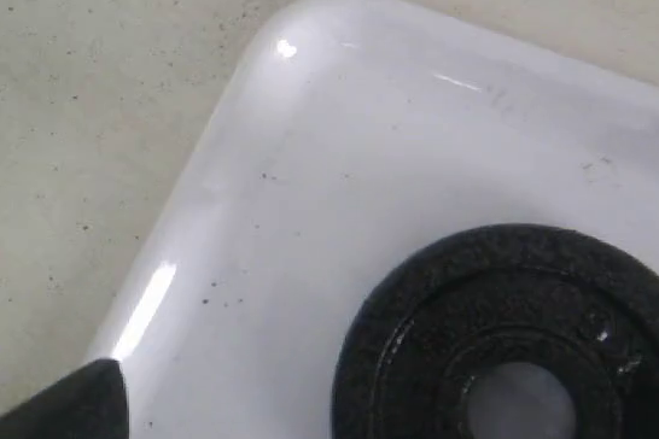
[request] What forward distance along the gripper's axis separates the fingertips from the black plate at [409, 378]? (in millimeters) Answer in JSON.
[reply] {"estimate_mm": 20}
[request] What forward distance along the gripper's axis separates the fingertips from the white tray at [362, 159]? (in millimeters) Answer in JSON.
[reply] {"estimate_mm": 68}
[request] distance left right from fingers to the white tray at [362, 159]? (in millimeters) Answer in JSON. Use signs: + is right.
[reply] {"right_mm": -4}
